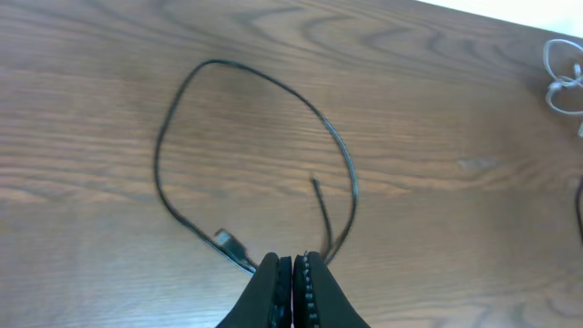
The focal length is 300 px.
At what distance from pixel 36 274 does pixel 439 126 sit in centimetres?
55.8

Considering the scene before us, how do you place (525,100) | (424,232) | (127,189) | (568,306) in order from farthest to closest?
1. (525,100)
2. (568,306)
3. (424,232)
4. (127,189)

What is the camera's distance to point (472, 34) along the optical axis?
22.43 inches

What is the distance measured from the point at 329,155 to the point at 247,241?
6.28 inches

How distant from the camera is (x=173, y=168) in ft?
1.126

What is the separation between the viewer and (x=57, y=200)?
301 mm

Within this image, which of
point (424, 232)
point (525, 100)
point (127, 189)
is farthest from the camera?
point (525, 100)

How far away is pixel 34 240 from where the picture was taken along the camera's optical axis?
0.288 m

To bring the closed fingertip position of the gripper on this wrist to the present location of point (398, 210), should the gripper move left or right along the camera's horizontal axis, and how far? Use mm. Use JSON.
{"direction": "right", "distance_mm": 153}

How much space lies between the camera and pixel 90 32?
0.347m

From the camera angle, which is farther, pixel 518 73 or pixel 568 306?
pixel 518 73

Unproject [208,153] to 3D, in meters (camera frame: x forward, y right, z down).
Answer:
(0.360, -0.104, -0.013)

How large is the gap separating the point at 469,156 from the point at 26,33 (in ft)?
2.069

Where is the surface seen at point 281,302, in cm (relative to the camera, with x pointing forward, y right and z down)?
(7.4, -0.3, 3.5)

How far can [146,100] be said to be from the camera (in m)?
0.350

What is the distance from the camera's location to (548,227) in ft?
1.705

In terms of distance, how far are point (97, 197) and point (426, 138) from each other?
0.461 meters

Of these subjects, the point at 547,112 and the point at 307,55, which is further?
the point at 547,112

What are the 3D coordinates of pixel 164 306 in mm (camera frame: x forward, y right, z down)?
(311, -137, 150)

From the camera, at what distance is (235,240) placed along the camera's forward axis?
0.347 metres

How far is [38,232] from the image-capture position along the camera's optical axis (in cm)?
29.0

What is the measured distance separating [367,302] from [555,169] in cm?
47.3

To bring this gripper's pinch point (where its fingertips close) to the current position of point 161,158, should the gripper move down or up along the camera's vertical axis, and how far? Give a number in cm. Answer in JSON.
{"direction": "up", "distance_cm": 4.1}

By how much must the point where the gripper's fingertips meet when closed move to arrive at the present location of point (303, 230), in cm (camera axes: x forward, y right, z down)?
(28.2, 1.4, 5.1)

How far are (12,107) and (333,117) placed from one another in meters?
0.372

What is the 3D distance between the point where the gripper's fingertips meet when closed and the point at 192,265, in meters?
0.269

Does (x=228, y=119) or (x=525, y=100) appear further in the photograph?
(x=525, y=100)
